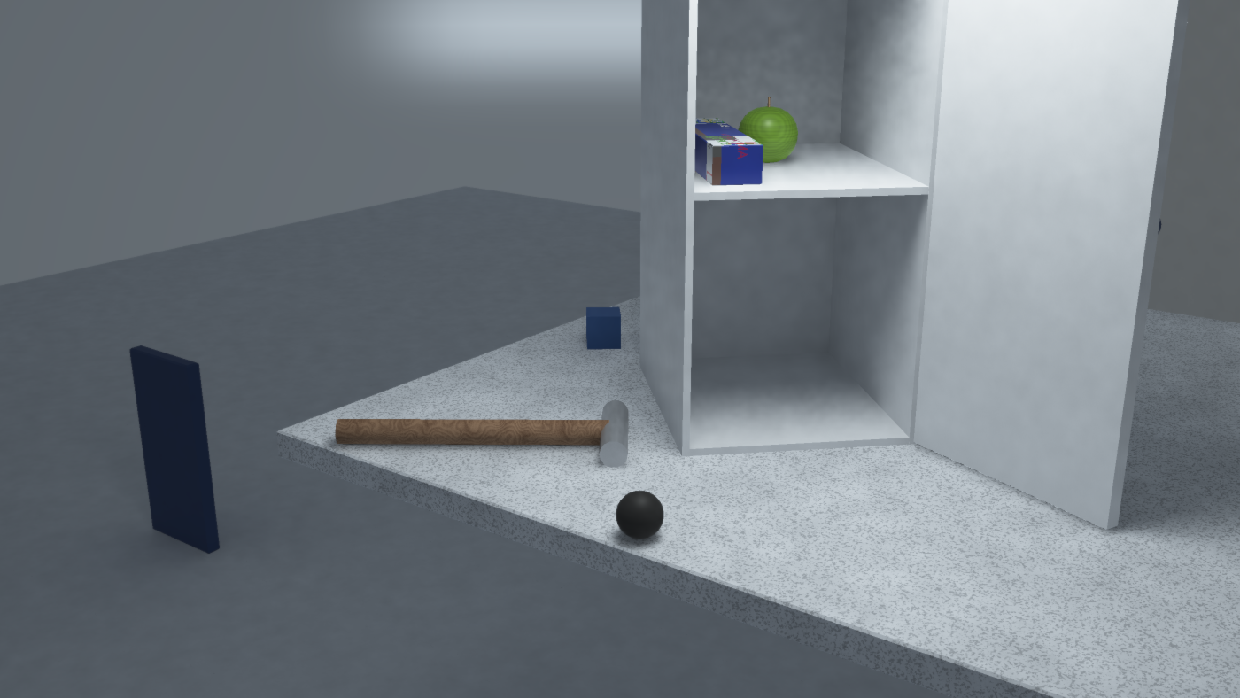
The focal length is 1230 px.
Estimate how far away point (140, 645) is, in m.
2.564
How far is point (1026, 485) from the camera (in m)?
1.089
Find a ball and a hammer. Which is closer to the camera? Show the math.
Ball: pixel (639, 515), depth ≈ 99.1 cm
Hammer: pixel (498, 432), depth ≈ 119.1 cm
Comparison: 99.1 < 119.1
Answer: ball
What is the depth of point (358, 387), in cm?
407.7
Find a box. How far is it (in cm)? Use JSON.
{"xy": [726, 154], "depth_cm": 112.5}
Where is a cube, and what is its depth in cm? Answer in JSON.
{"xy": [603, 328], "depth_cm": 148.8}
